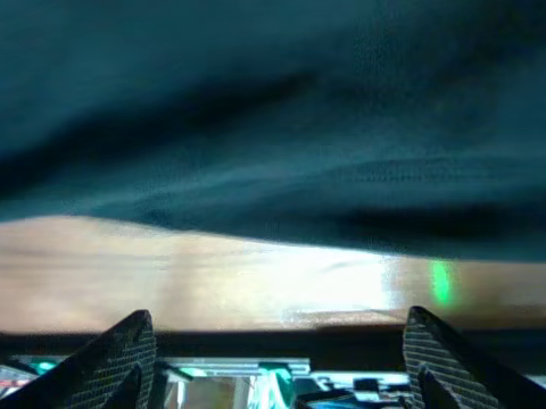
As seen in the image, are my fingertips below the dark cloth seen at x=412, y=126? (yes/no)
yes
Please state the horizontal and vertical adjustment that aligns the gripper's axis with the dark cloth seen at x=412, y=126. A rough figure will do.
0.04 m to the right / 0.05 m up
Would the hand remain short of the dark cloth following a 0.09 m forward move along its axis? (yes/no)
no
